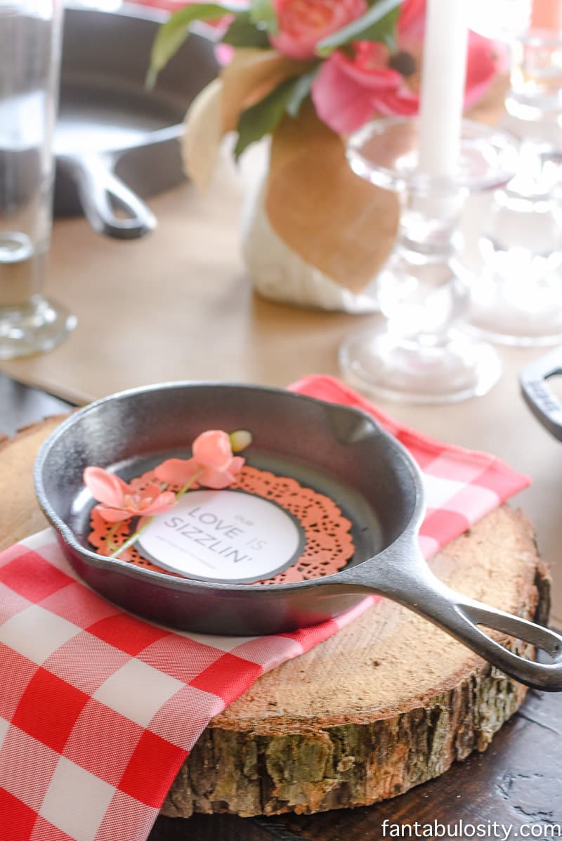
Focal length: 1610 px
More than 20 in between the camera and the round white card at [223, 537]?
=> Yes.
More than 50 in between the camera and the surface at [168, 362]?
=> No.
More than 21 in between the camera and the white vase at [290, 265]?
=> Yes.
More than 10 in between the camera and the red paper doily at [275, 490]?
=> Yes.
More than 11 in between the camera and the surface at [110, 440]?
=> Yes.
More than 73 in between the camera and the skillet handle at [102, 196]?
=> No.
